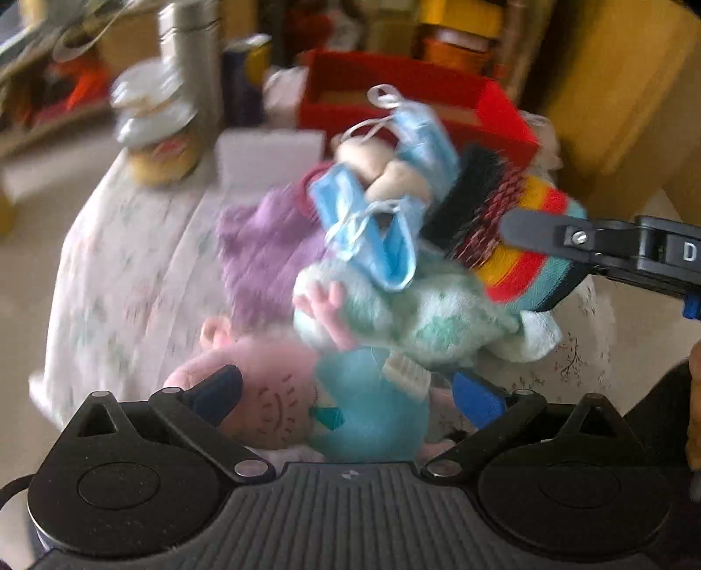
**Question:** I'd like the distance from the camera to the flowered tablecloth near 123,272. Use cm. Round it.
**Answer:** About 25 cm.

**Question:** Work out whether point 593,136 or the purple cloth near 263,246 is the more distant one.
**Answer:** The more distant is point 593,136.

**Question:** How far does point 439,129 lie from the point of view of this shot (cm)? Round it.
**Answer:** That's 28 cm.

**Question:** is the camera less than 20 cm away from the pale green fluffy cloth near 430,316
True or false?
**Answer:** false

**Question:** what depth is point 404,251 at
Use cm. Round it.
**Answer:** It's roughly 24 cm from the lens.

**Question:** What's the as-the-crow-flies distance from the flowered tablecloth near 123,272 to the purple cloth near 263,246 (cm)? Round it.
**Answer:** Roughly 14 cm.

